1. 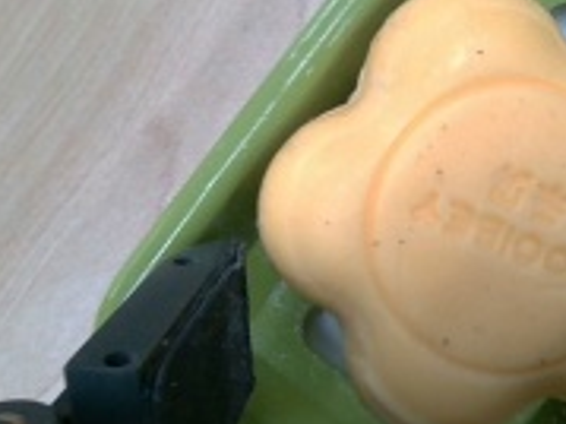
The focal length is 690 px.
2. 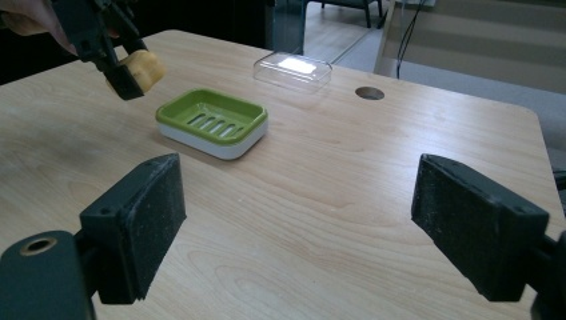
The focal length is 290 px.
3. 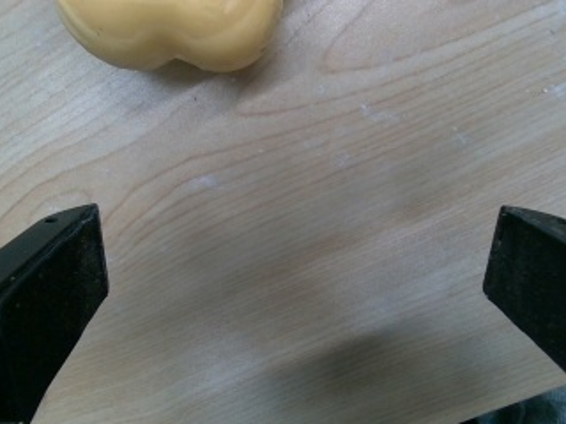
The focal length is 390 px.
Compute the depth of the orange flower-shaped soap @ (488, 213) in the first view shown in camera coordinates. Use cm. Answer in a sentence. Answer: Looking through the camera, the orange flower-shaped soap @ (488, 213) in the first view shown is about 7 centimeters away.
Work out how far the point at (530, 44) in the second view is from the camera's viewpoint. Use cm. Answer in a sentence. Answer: Relative to the camera, the point at (530, 44) in the second view sits at a depth of 115 centimeters.
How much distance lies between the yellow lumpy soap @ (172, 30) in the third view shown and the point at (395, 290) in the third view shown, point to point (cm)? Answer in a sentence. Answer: The distance separating the yellow lumpy soap @ (172, 30) in the third view shown and the point at (395, 290) in the third view shown is roughly 10 centimeters.
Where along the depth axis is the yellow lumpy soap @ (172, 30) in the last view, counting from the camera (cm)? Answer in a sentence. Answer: The yellow lumpy soap @ (172, 30) in the last view lies at roughly 8 centimeters from the camera.
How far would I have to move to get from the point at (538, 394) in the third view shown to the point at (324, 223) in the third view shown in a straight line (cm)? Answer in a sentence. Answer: Between the point at (538, 394) in the third view shown and the point at (324, 223) in the third view shown, the distance is 10 centimeters.
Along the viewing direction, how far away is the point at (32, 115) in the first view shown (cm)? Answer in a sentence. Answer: Measured from the camera, the point at (32, 115) in the first view shown is 16 centimeters away.
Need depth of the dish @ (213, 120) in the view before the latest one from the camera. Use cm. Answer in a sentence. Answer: The estimated depth of the dish @ (213, 120) in the view before the latest one from the camera is 41 centimeters.
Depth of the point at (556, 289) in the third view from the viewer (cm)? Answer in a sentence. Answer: Looking through the camera, the point at (556, 289) in the third view is about 8 centimeters away.
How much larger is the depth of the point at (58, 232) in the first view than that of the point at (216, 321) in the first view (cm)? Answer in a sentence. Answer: From the viewpoint, the point at (58, 232) in the first view is farther than the point at (216, 321) in the first view by approximately 7 centimeters.
